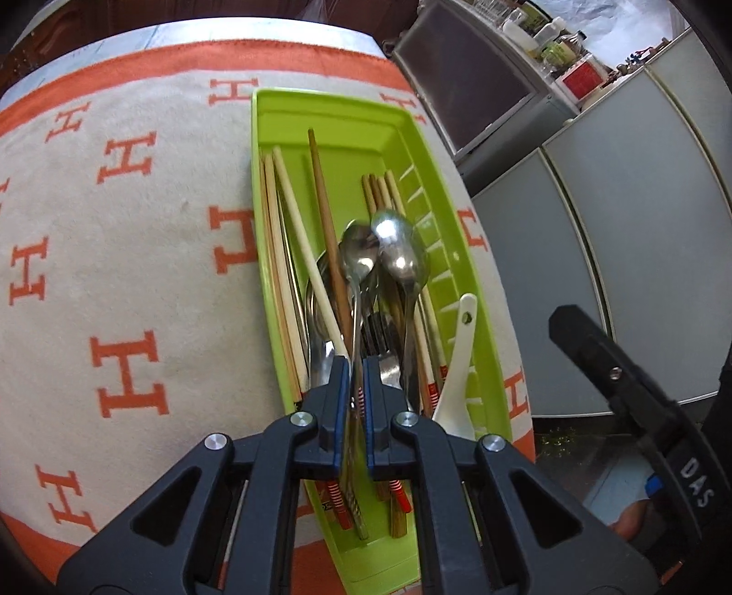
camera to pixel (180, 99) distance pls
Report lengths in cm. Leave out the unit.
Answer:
16.1
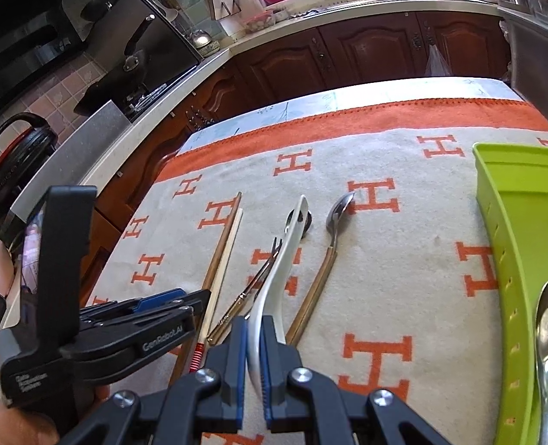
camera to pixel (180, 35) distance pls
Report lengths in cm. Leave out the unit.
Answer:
75.5
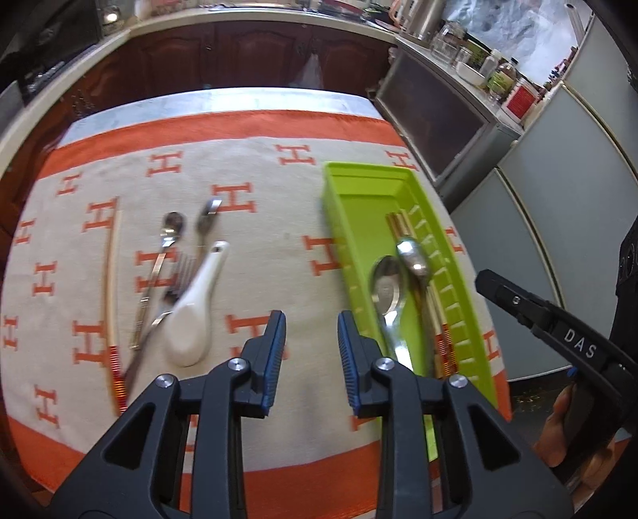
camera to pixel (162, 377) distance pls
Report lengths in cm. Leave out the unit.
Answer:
6.5
